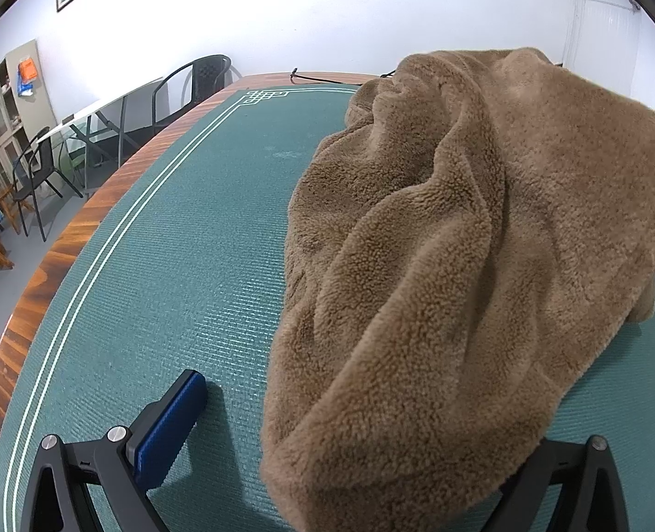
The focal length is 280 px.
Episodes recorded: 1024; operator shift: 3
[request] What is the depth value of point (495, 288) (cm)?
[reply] 6.4
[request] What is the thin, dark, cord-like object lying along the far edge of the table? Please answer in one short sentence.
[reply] It is a black cable.
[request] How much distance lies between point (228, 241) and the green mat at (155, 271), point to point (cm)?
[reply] 5.0
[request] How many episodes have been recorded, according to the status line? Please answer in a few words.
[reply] 1024 episodes
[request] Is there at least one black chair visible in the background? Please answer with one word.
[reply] Yes
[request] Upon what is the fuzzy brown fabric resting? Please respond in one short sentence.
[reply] The fuzzy brown fabric is resting on a green mat on the table.
